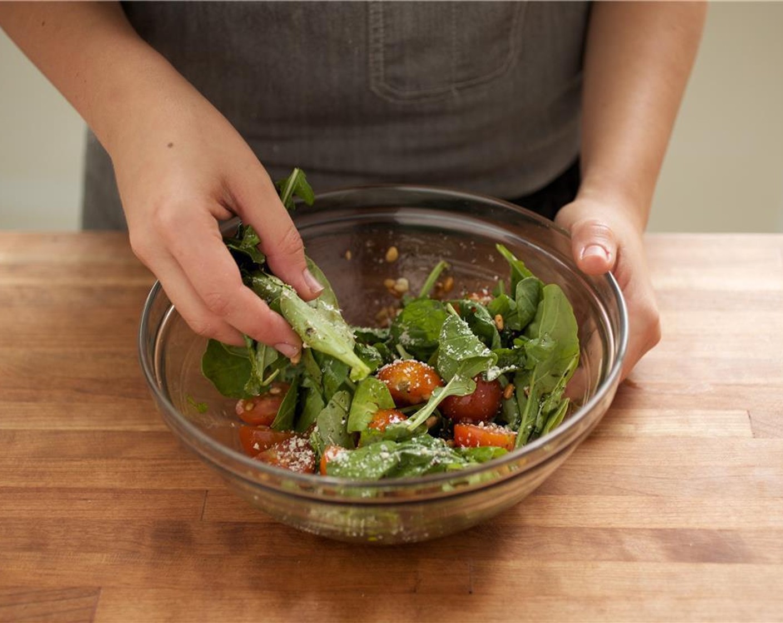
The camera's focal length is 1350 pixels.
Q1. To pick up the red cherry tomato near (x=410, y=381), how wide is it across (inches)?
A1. Something like 0.9in.

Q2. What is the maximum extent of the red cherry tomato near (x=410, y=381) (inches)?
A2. Around 1.3in, longest side.

